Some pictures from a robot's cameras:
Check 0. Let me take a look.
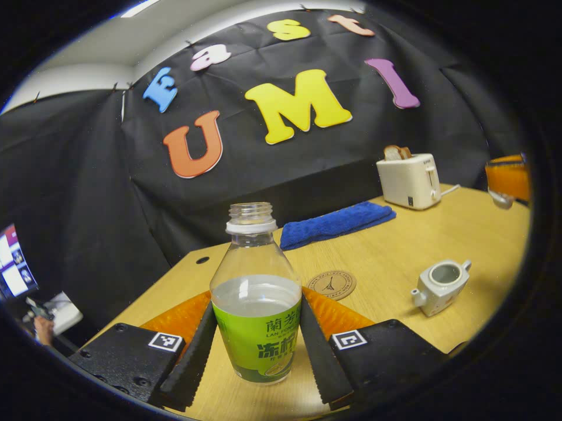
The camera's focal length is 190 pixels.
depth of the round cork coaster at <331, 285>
26.4 cm
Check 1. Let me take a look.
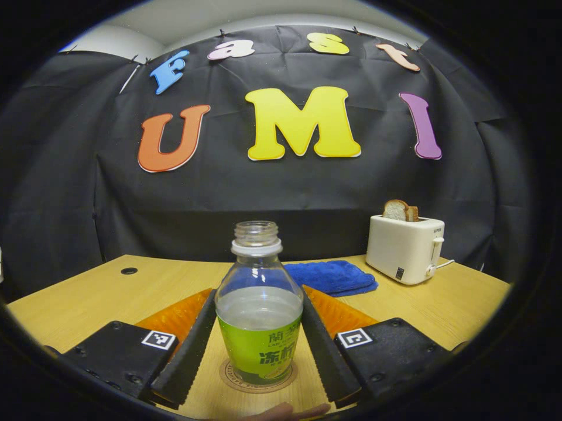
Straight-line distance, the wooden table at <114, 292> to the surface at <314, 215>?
55.0 cm
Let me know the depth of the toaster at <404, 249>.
32.9 cm
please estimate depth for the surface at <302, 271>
37.1 cm
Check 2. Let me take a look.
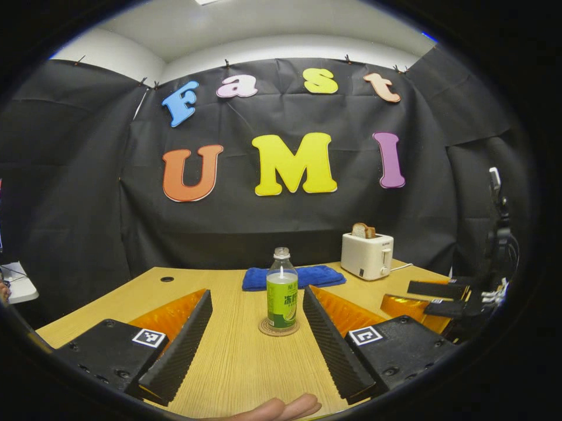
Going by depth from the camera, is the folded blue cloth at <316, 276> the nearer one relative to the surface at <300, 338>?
no
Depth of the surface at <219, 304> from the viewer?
41.2 cm
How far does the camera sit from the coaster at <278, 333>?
27.9 cm
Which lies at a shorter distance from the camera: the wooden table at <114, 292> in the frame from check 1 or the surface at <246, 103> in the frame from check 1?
the wooden table at <114, 292> in the frame from check 1
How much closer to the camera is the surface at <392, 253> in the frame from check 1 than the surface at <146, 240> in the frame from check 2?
36.4 cm
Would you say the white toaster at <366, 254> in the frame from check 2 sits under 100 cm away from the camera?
yes
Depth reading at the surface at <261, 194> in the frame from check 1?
50.8 cm
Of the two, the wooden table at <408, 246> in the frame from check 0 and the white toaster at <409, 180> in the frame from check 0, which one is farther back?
the white toaster
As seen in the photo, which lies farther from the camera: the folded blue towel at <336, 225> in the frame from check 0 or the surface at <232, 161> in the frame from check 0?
the surface at <232, 161> in the frame from check 0
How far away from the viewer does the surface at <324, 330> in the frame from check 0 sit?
7.6 cm
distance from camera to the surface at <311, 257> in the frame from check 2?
74.9 cm
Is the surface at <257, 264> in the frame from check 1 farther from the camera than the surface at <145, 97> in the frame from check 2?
no
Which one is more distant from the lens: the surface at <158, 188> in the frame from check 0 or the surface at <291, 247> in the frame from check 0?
the surface at <158, 188> in the frame from check 0
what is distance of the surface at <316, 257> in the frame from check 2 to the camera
75.1 cm
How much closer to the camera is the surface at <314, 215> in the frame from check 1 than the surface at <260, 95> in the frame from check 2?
26.9 cm
